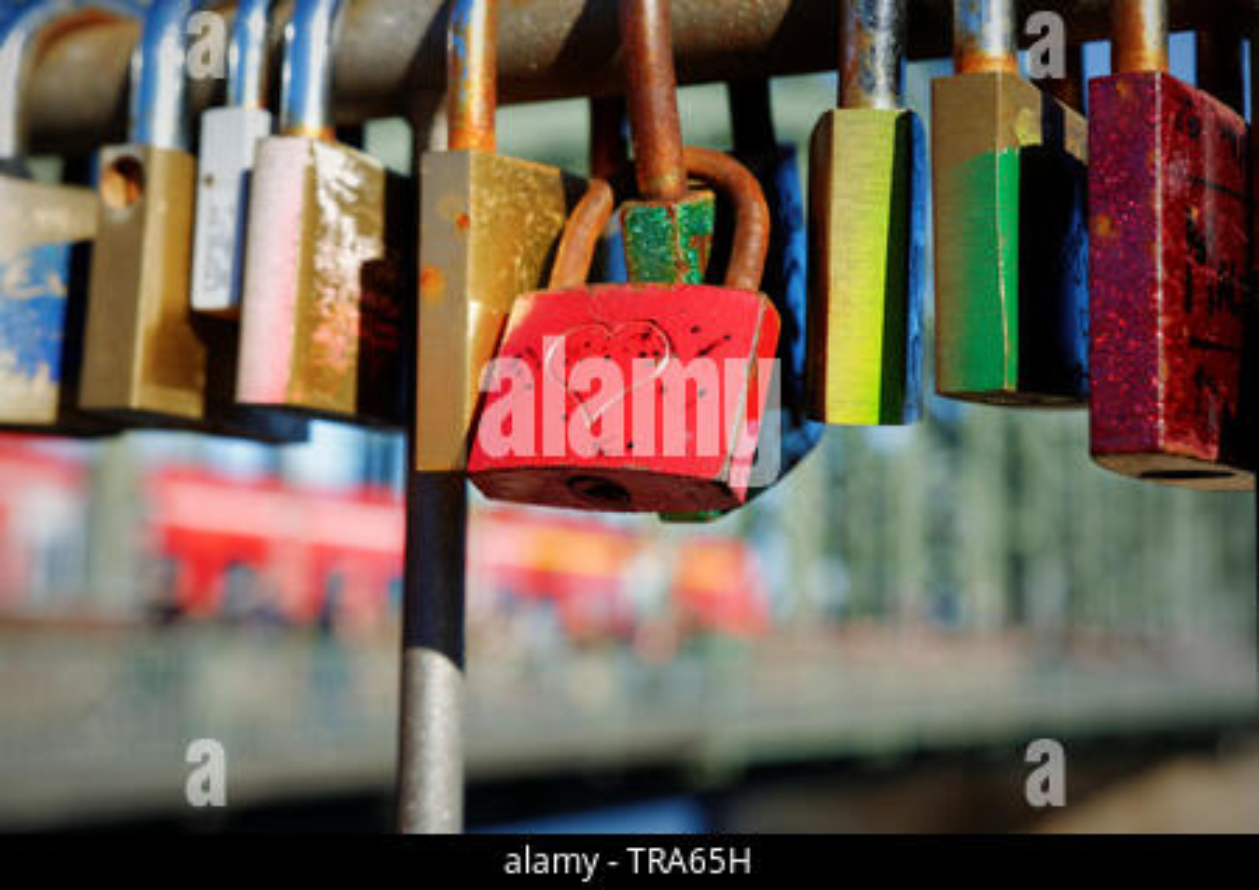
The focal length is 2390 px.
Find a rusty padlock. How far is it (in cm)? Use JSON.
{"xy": [633, 376], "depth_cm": 31.3}
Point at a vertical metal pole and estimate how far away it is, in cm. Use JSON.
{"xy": [432, 614], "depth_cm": 34.3}
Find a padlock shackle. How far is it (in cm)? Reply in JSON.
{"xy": [700, 169], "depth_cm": 34.7}
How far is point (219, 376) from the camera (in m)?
0.38
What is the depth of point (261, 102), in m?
0.38
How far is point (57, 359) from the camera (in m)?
0.39
